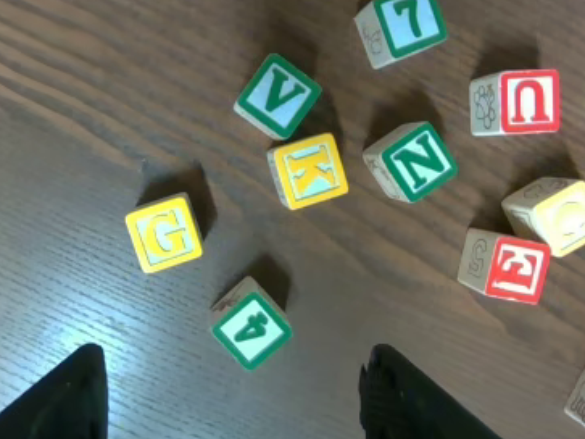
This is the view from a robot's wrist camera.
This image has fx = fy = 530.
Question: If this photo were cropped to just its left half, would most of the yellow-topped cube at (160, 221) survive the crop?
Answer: yes

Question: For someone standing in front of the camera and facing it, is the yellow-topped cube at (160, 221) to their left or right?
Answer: right

